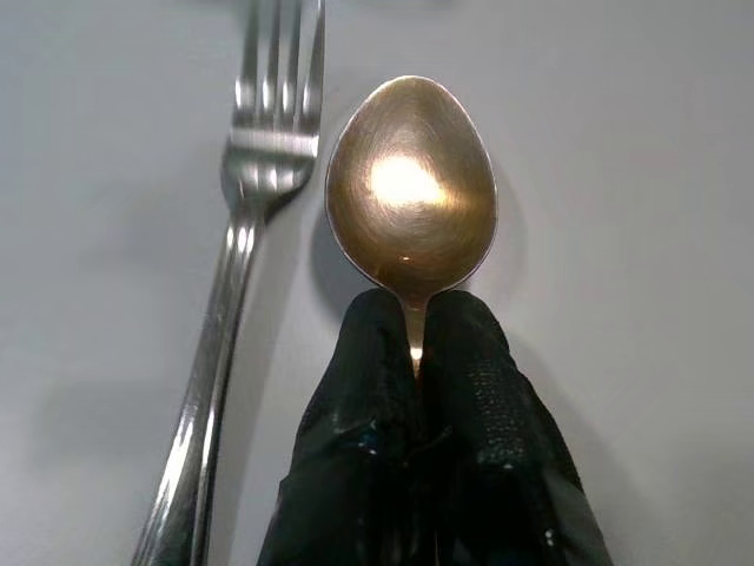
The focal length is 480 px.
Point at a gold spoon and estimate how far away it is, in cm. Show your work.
Pixel: (410, 189)
Endpoints: (349, 257), (492, 168)
Span in pixels = sqrt((492 - 349)**2 + (257 - 168)**2) = 168 px
True span ~ 4.2 cm
Depth = focal length * true span / span in pixels = 480 * 4.2 / 168 = 12.0 cm
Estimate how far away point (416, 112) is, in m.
0.12
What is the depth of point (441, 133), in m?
0.12
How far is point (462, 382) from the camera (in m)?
0.07
